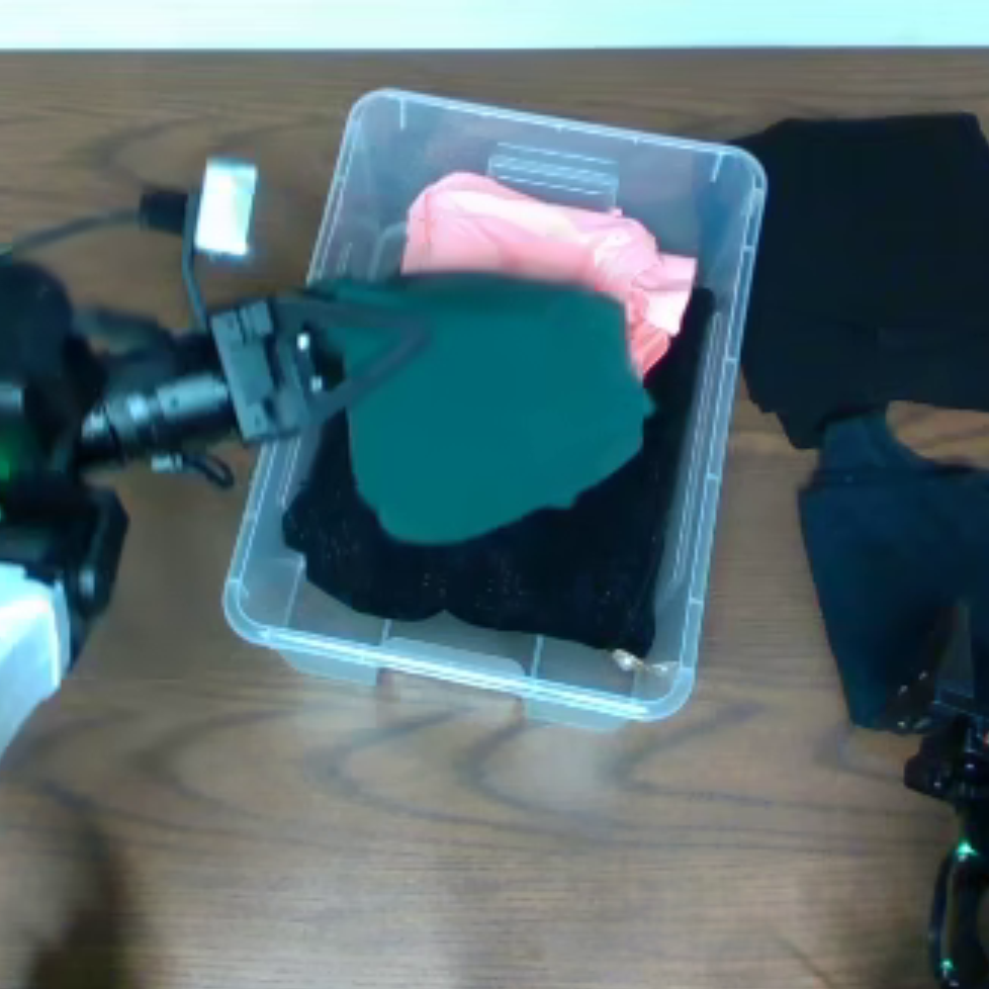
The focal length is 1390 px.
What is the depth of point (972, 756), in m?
0.688
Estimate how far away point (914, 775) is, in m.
0.725
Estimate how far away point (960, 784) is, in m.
0.716
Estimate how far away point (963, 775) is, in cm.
70.7
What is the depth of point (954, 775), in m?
0.710
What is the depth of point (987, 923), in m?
0.627
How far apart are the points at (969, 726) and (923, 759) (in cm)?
4.4
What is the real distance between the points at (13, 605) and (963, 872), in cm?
47.3
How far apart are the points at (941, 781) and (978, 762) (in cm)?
3.2
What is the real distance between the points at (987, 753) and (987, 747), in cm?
0.3
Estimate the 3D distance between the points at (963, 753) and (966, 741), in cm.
0.8
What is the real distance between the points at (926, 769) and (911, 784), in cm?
2.2
